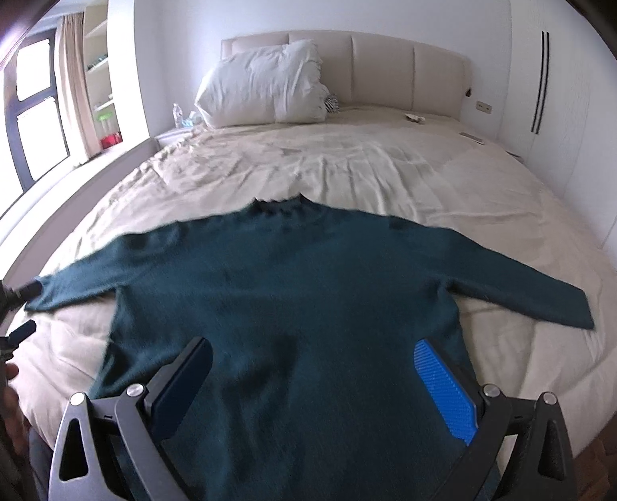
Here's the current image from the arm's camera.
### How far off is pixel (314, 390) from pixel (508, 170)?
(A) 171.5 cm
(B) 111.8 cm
B

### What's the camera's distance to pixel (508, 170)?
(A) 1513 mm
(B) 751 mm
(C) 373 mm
B

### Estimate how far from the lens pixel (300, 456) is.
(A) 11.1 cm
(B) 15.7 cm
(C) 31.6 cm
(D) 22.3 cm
B

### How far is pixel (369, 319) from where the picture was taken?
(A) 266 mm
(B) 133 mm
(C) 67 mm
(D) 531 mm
A

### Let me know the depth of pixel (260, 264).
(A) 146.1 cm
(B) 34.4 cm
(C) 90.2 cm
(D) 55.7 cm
B

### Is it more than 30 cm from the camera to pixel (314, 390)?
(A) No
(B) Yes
A

